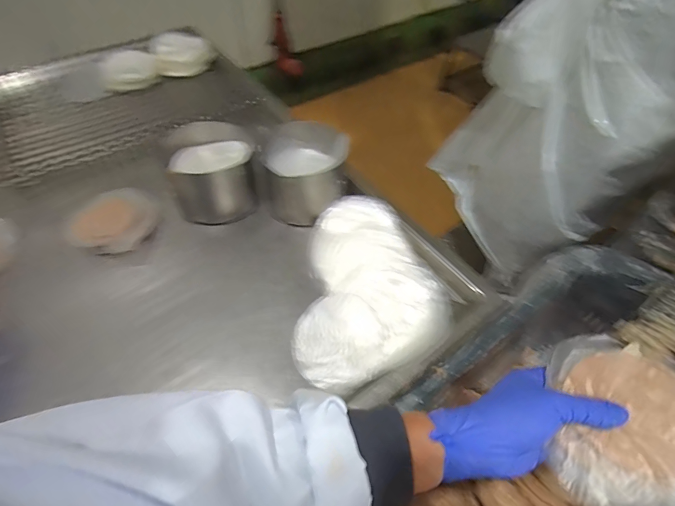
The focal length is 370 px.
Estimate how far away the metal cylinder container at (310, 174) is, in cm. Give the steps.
Edges: (305, 120), (305, 227)
Real span ≈ 18.3 cm
Span in the image = 227 - 120 = 107 px
Depth = focal length · real span / span in the image = 370 · 18.3 / 107 = 63.3 cm
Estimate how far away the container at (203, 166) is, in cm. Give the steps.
Edges: (208, 120), (208, 225)
Real span ≈ 17.7 cm
Span in the image = 225 - 120 = 105 px
Depth = focal length · real span / span in the image = 370 · 17.7 / 105 = 62.4 cm
